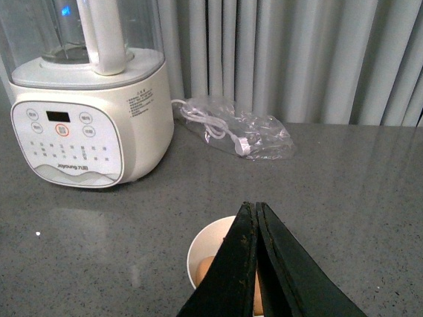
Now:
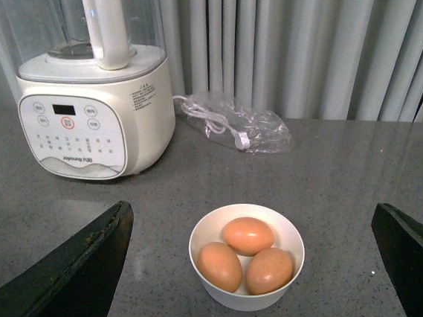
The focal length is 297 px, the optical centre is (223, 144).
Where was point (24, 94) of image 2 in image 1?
[17, 100]
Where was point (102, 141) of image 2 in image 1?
[98, 149]
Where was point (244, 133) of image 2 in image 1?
[245, 139]
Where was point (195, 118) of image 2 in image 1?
[195, 123]
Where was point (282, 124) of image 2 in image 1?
[283, 129]
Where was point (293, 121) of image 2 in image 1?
[294, 126]
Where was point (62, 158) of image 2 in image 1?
[57, 166]
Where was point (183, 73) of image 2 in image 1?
[182, 76]
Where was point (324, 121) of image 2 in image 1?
[326, 126]
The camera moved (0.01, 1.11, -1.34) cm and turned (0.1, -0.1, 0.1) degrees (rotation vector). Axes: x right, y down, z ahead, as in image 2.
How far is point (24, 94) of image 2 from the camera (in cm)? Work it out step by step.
Same point in image 1: (17, 100)
Lens distortion: small
Corrected for the turn = (17, 100) rotated by (-0.1, 0.1, -0.1) degrees = (18, 101)
Parallax in y = 101 - 94 = 7 px, too small to triangulate
Depth by eye ≈ 38.6 cm
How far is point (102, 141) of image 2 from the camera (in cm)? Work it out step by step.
Same point in image 1: (98, 149)
Lens distortion: small
Corrected for the turn = (98, 149) rotated by (-0.1, 0.1, -0.1) degrees = (99, 150)
Parallax in y = 150 - 141 = 9 px, too small to triangulate
Depth by eye ≈ 40.4 cm
